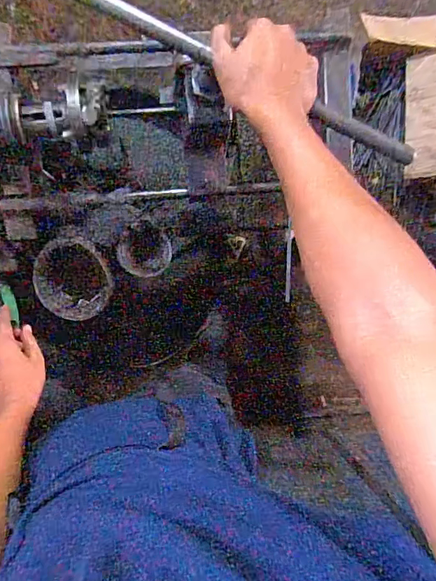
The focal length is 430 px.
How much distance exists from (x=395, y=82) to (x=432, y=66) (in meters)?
0.103

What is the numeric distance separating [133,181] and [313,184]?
356mm

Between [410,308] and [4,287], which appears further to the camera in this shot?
[4,287]

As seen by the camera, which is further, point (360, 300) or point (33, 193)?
point (33, 193)

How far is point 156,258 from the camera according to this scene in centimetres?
67.4

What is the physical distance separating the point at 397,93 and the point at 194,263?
1.042 meters

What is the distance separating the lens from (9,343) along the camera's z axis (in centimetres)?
56.8

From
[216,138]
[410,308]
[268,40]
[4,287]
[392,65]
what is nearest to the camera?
[410,308]

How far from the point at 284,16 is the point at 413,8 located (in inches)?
17.20

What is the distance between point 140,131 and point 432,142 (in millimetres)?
1028

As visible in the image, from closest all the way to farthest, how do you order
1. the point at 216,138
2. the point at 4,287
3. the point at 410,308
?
1. the point at 410,308
2. the point at 216,138
3. the point at 4,287

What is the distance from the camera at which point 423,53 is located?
1281mm

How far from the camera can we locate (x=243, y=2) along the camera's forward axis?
145.4 cm

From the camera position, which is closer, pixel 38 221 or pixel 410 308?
pixel 410 308

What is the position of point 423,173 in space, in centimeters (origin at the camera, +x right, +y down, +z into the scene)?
(61.4, -35.1, 135.4)

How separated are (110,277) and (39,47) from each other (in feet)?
1.100

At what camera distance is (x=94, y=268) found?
670mm

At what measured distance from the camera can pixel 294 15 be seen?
1480 millimetres

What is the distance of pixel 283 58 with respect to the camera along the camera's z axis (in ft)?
1.436

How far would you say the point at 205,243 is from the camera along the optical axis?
66.2 centimetres

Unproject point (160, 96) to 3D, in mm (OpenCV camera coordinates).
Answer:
(-82, -275, 629)

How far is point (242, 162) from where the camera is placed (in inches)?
24.21

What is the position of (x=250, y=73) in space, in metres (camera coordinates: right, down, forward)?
(0.030, -0.206, 0.427)
